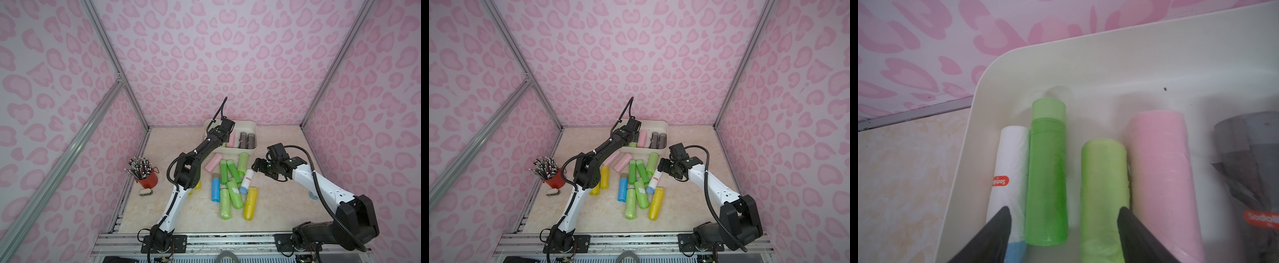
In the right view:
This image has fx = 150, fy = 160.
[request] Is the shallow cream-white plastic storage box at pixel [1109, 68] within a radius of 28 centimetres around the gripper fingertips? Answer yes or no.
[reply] yes
